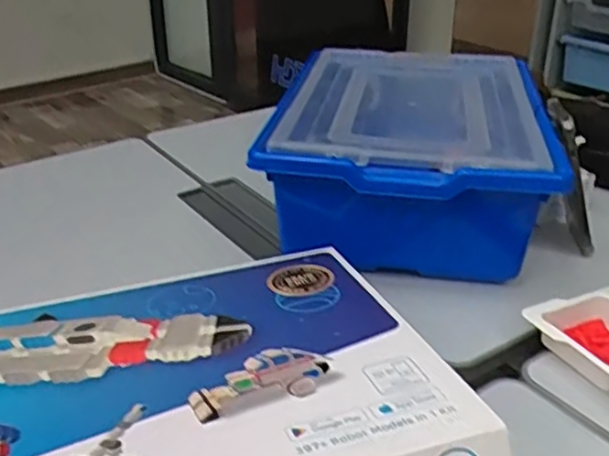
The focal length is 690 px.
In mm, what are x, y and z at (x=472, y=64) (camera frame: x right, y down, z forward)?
(230, -224, 946)

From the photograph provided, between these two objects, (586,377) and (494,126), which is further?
(494,126)

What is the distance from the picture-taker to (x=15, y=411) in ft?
1.489

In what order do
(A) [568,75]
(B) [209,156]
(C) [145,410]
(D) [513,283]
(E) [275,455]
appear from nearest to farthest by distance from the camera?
(E) [275,455], (C) [145,410], (D) [513,283], (B) [209,156], (A) [568,75]

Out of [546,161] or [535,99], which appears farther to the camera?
[535,99]

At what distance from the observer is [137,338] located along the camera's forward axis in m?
0.533

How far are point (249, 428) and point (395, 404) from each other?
0.305 ft

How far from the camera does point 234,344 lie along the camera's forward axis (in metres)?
0.521

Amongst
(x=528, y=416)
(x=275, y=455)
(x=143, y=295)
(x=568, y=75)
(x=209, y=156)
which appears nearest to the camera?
(x=275, y=455)

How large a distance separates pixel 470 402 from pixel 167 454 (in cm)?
18.7

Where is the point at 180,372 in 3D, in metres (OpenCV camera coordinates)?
(-0.088, 0.102, 0.489)

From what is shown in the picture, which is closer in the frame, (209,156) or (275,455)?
(275,455)

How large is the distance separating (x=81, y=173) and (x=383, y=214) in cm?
56.5

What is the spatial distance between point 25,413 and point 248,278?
228 millimetres

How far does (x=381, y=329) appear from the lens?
523mm

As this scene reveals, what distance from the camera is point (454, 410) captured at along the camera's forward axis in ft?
1.400

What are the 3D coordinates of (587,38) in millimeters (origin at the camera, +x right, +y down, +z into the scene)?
(919, -614, 2237)

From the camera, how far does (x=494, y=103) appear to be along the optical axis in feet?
2.614

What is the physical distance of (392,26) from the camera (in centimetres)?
221.8

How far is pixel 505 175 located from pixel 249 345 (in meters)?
0.282

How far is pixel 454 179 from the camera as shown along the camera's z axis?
62.8 centimetres

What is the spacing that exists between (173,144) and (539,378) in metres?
0.741

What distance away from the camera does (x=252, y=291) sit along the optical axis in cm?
59.8
